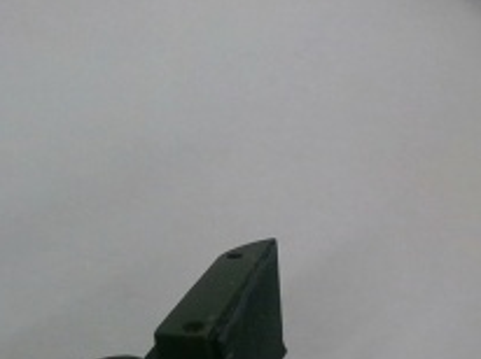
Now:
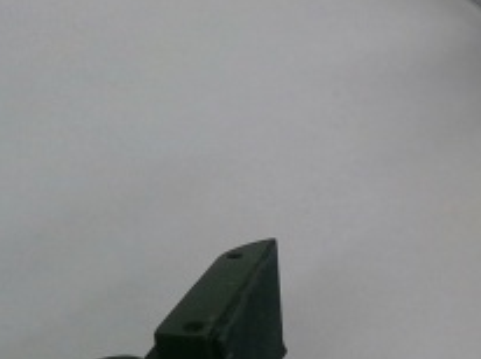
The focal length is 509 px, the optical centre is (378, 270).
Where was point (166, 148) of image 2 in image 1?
[127, 113]
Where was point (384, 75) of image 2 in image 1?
[353, 40]
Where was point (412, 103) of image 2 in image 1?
[382, 68]
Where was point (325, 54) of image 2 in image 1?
[292, 18]
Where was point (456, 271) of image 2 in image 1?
[426, 236]
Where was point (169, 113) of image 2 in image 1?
[129, 77]
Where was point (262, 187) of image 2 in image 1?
[228, 153]
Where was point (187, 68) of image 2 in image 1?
[148, 32]
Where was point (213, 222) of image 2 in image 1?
[177, 189]
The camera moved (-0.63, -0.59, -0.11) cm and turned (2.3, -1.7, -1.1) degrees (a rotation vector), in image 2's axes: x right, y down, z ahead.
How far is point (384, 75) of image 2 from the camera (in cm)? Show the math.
Match in image 1: (353, 40)
Lens distortion: small
With the camera's turn undone = (353, 40) rotated by (-2.3, 1.7, 1.1) degrees = (373, 64)
Parallax in x = 373 − 384 = -11 px
Pixels from centre = 373 − 378 = -5 px
Depth = (focal length × move right − pixels from centre × move ahead) / parallax = (509 × (-0.63) − (-5) × (-0.11)) / (-11) = (-320.67 − 0.55) / (-11) = -321.22 / (-11) = 29.2 cm
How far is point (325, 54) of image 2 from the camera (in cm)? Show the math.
Match in image 1: (292, 18)
Lens distortion: small
With the camera's turn undone = (292, 18) rotated by (-2.3, 1.7, 1.1) degrees = (313, 43)
Parallax in x = 313 − 325 = -12 px
Pixels from centre = 313 − 378 = -65 px
Depth = (focal length × move right − pixels from centre × move ahead) / parallax = (509 × (-0.63) − (-65) × (-0.11)) / (-12) = (-320.67 − 7.15) / (-12) = -327.82 / (-12) = 27.3 cm
